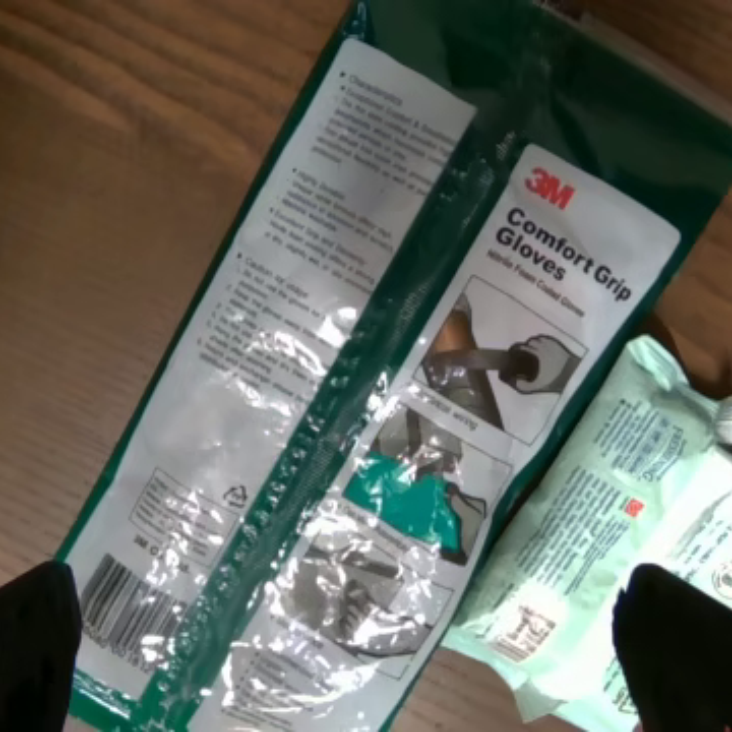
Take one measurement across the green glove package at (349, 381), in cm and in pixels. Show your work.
True size: about 12.8 cm
Edge pixels: (201, 289), (522, 489)
Apparent size = sqrt((522 - 201)^2 + (489 - 289)^2) = 378 px
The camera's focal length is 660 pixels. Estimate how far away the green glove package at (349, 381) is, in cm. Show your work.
Depth = focal length * true size / apparent size = 660 * 12.8 / 378 = 22.3 cm
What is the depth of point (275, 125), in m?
0.23
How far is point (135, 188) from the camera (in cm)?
23.2
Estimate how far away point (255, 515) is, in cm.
22.9
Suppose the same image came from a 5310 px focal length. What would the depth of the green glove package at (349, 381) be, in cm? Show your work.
Depth = focal length * true size / apparent size = 5310 * 12.8 / 378 = 179.8 cm
